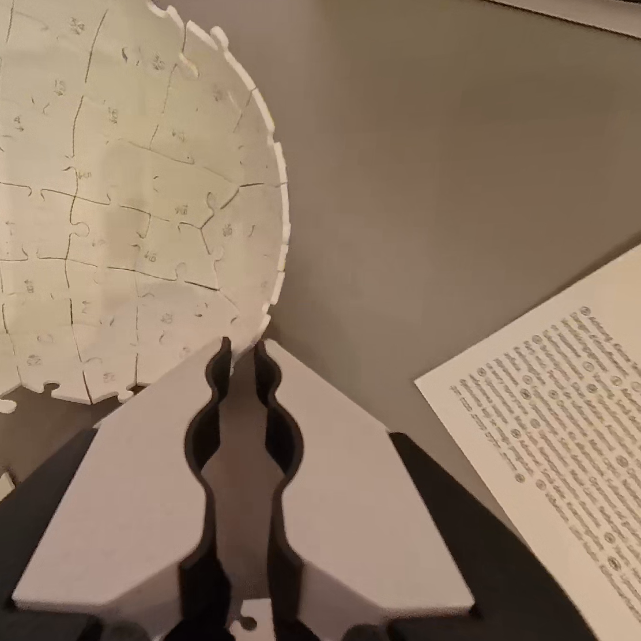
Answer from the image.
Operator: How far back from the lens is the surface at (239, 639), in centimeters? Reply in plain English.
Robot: The camera sees the surface at (239, 639) at a depth of 13.7 cm.
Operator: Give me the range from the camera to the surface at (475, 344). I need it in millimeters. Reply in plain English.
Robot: The depth of the surface at (475, 344) is 163 mm.
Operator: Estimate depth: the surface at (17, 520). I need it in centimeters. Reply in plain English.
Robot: Relative to the camera, the surface at (17, 520) sits at a depth of 6.4 cm.
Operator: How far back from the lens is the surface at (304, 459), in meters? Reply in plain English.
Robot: From where the picture was taken, the surface at (304, 459) is about 0.085 m away.
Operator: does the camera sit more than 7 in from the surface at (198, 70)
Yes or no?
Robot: No
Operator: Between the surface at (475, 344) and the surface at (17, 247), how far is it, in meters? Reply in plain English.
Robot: The real-world distance between the surface at (17, 247) and the surface at (475, 344) is approximately 0.155 m.
